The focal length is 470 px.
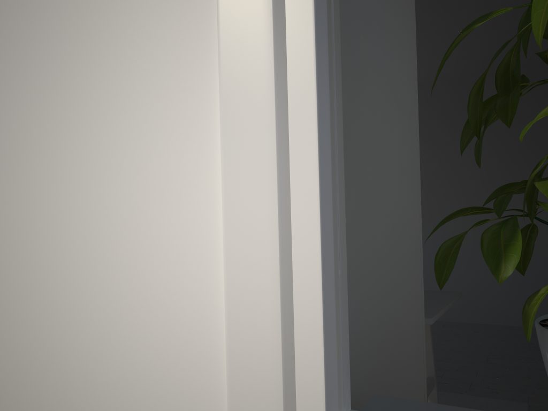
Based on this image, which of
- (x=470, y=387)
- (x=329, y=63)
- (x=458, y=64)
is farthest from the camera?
(x=458, y=64)

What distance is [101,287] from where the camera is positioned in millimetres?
366

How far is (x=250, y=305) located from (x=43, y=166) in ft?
0.76

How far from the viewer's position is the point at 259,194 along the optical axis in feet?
0.95

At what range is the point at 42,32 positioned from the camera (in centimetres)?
40

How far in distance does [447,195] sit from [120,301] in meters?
5.07

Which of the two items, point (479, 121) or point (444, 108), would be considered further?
point (444, 108)

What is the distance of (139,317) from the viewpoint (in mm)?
346

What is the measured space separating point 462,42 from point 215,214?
435 centimetres

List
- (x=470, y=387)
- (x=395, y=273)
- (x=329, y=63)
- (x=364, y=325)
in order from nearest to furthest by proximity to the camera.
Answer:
(x=329, y=63) < (x=364, y=325) < (x=395, y=273) < (x=470, y=387)

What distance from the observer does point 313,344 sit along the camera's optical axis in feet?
0.89

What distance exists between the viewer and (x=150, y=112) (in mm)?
341

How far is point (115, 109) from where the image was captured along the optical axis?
1.17 feet

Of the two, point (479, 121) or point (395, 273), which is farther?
point (395, 273)

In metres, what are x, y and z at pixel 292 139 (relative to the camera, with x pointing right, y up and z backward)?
(0.01, 0.05, -0.28)

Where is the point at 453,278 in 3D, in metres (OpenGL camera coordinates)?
(1.89, -0.57, -5.00)

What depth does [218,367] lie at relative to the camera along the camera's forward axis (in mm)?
312

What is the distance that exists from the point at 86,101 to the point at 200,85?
0.11 m

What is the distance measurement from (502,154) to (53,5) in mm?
5054

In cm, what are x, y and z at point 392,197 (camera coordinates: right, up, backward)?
(19, 4, -76)

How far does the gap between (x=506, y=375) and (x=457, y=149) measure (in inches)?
101

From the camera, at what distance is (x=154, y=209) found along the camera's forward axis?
338mm

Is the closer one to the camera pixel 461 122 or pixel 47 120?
pixel 47 120
